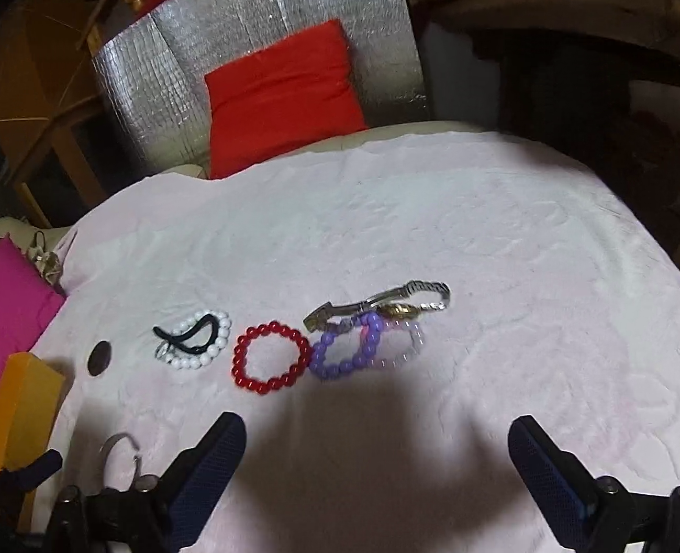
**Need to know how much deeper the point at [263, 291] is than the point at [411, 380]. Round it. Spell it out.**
ten centimetres

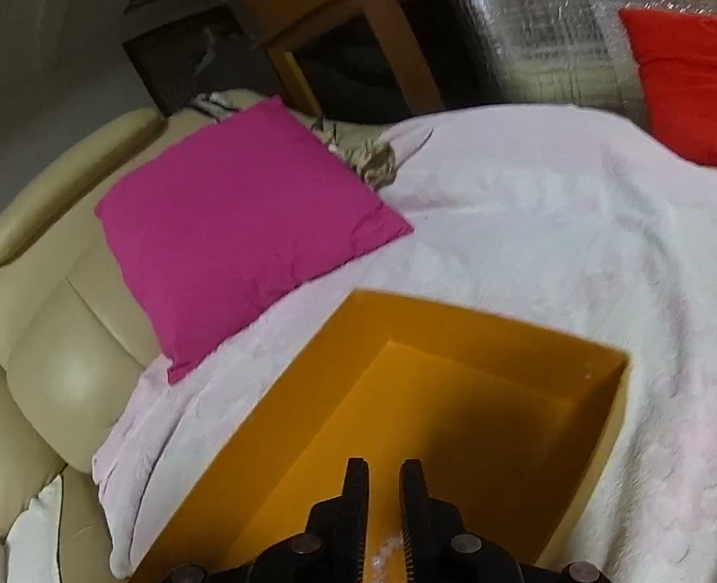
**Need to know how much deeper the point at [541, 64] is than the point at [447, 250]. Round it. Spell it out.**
thirty-three centimetres

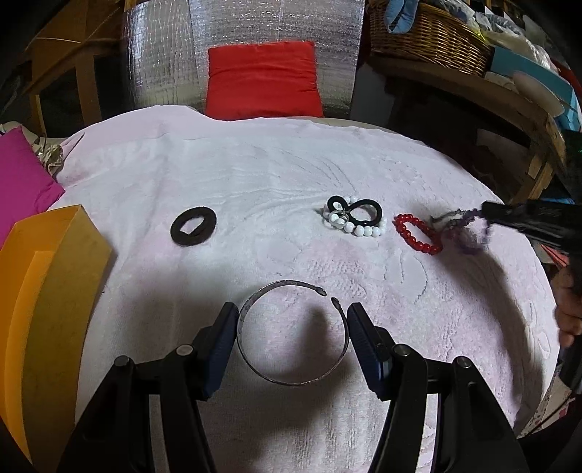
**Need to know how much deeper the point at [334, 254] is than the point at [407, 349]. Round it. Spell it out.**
eleven centimetres

